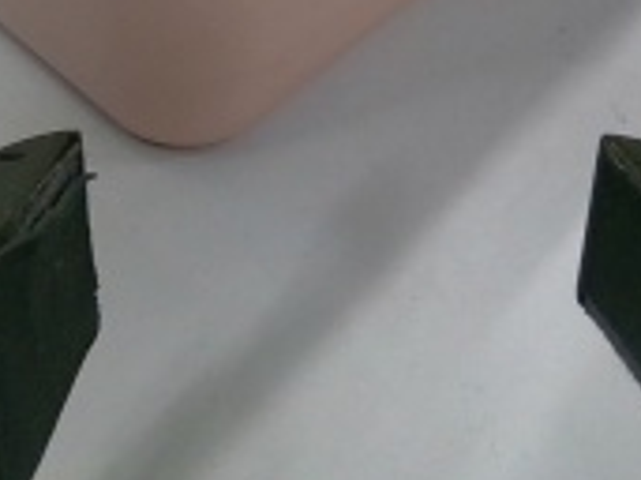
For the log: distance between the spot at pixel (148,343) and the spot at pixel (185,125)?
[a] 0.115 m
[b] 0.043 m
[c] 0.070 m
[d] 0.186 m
[b]
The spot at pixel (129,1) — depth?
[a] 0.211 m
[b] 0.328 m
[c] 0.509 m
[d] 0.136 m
[d]
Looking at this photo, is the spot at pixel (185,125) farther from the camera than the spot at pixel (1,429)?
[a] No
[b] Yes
[b]
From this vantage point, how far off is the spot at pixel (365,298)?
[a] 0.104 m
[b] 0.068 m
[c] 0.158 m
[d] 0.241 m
[c]
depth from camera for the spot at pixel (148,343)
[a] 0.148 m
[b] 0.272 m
[a]
